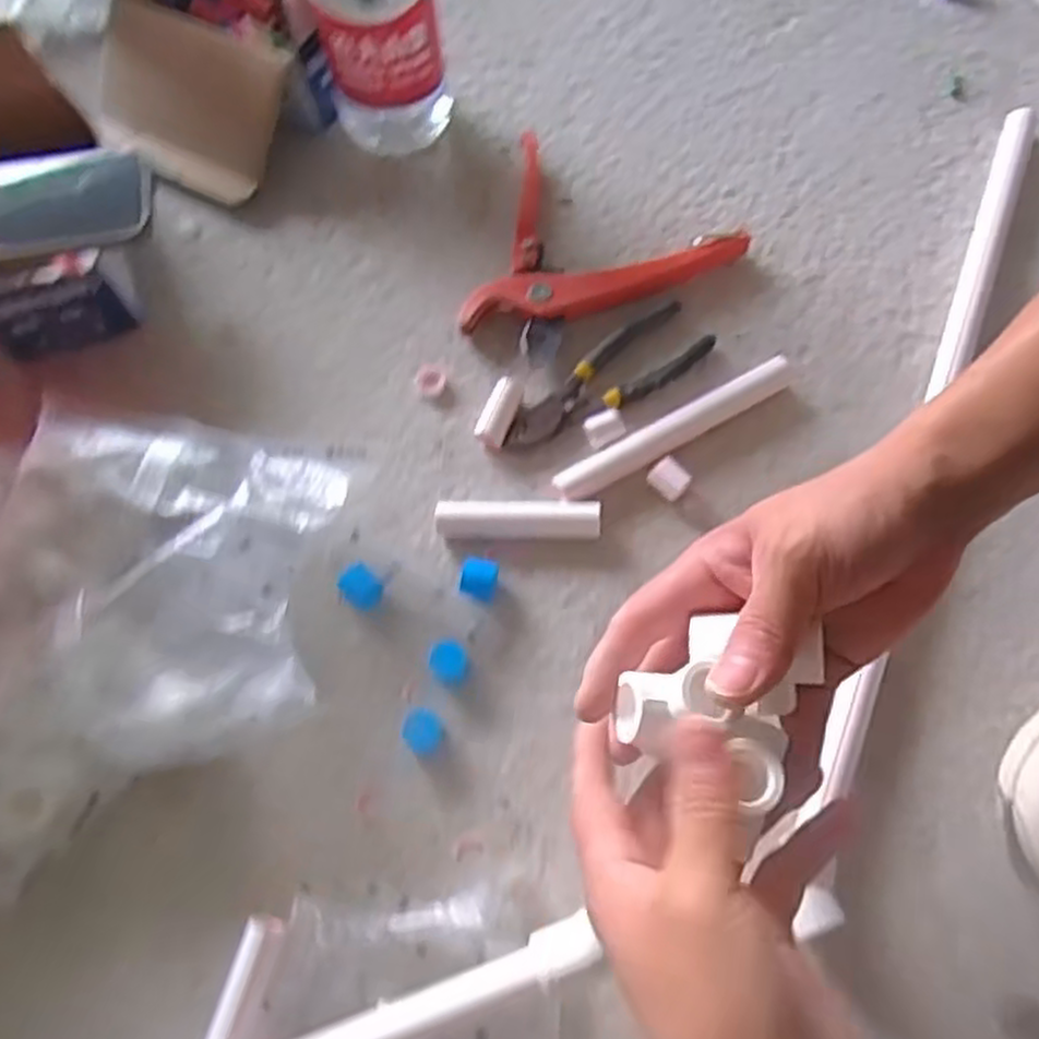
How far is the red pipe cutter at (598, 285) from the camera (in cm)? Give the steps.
Opposite edges: (521, 142), (749, 248)
True size across the view ≈ 17.9 cm
Apparent size = √((749 − 521)² + (248 − 142)²) = 251 px
Focal length ≈ 830 px
Distance = focal length × true size ÷ apparent size = 830 × 17.9 ÷ 251 = 59.2 cm
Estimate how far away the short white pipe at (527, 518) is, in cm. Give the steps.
Opposite edges: (434, 521), (601, 519)
True size across the view ≈ 10.6 cm
Apparent size = √((601 − 434)² + (521 − 519)²) = 167 px
Distance = focal length × true size ÷ apparent size = 830 × 10.6 ÷ 167 = 52.7 cm
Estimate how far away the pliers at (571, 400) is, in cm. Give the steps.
Opposite edges: (502, 446), (713, 335)
True size across the view ≈ 16.1 cm
Apparent size = √((713 − 502)² + (446 − 335)²) = 238 px
Distance = focal length × true size ÷ apparent size = 830 × 16.1 ÷ 238 = 56.1 cm
